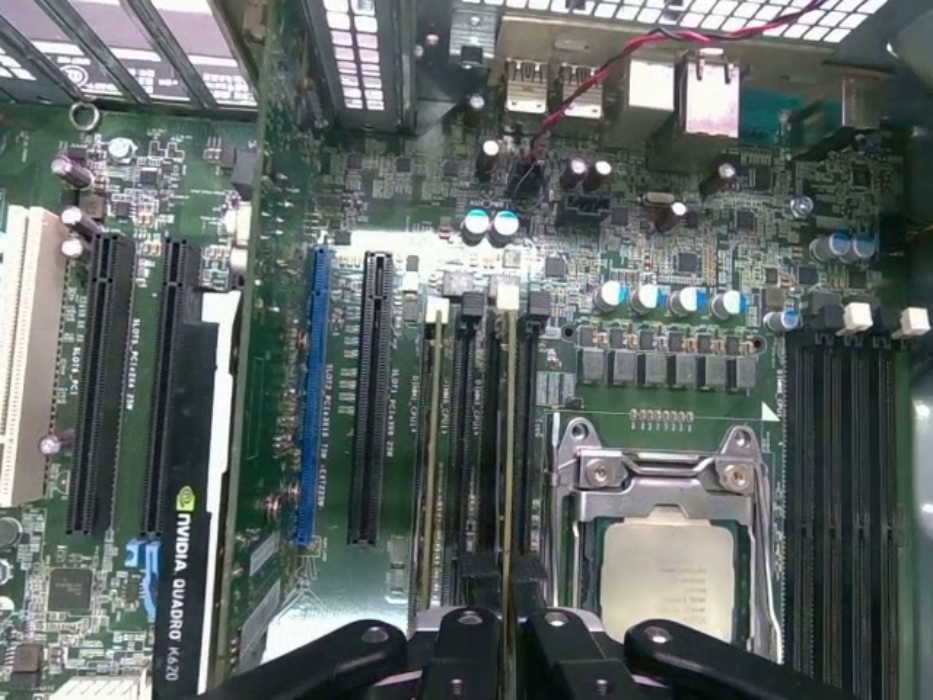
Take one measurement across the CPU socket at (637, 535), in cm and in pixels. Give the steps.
Real size ≈ 7.4 cm
Edges: (548, 530), (771, 543)
Size in pixels = sqrt((771 - 548)^2 + (543 - 530)^2) = 223 px
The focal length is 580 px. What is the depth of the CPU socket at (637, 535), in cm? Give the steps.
Depth = focal length * real size / size in pixels = 580 * 7.4 / 223 = 19.2 cm
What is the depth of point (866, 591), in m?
0.192
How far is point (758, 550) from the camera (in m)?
0.189
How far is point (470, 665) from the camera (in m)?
0.095
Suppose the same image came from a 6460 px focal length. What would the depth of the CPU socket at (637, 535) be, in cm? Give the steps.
Depth = focal length * real size / size in pixels = 6460 * 7.4 / 223 = 214.4 cm
